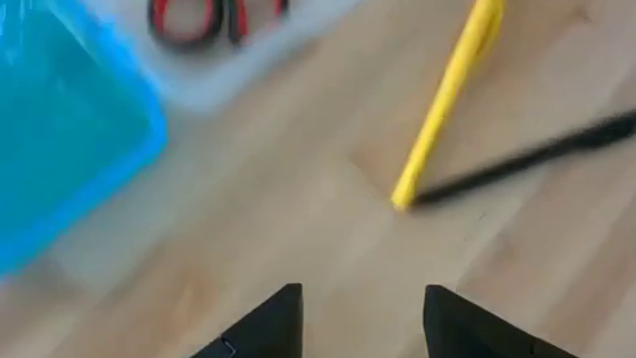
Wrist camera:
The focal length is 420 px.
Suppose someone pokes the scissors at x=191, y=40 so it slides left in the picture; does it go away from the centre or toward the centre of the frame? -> away from the centre
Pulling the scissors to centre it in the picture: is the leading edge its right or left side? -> right
